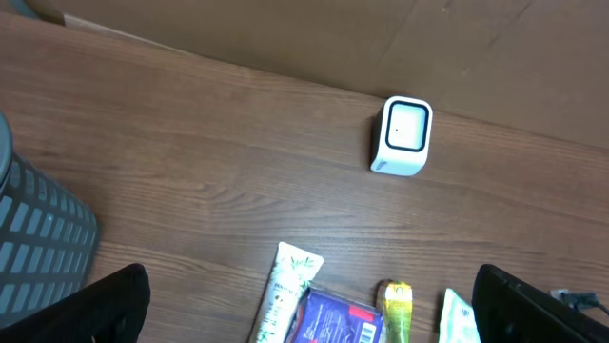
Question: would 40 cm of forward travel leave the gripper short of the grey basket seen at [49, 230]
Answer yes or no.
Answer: no

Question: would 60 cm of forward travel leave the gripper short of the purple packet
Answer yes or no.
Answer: no

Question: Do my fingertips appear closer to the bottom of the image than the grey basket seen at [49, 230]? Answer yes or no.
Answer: Yes.

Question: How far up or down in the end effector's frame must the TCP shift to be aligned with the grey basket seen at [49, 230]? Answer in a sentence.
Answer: The TCP, moving up or down in the tool frame to center on the grey basket seen at [49, 230], needs to go 13.4 cm down.

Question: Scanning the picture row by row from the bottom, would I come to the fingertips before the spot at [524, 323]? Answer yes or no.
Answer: No.

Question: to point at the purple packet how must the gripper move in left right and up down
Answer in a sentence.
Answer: Slide 4.2 cm to the right and 31.1 cm down.

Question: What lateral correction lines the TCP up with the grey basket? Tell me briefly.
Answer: Best guess: 28.2 cm to the left.

